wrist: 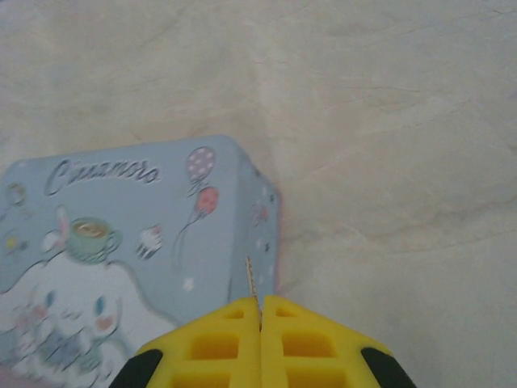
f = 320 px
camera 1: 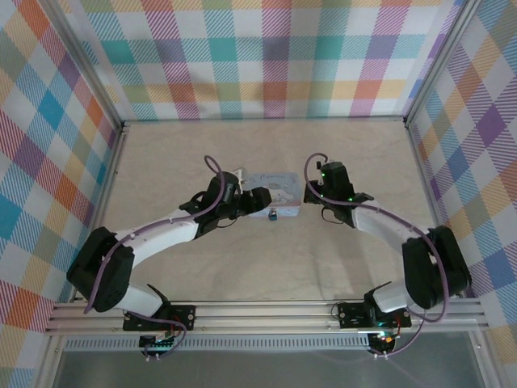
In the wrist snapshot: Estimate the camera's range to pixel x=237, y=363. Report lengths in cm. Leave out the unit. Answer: 6.0
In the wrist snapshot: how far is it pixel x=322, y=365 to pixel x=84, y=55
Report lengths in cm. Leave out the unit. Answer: 39.9
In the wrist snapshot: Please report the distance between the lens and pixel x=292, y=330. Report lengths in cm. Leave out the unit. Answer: 7.2
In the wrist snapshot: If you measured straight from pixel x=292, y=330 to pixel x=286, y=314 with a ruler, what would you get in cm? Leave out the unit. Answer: 0.9
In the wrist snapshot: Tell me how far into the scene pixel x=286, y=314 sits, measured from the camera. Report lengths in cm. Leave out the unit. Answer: 8.1
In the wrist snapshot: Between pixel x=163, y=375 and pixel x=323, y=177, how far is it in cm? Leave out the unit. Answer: 16.8
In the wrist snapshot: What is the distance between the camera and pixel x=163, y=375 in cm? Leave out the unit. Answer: 5.7
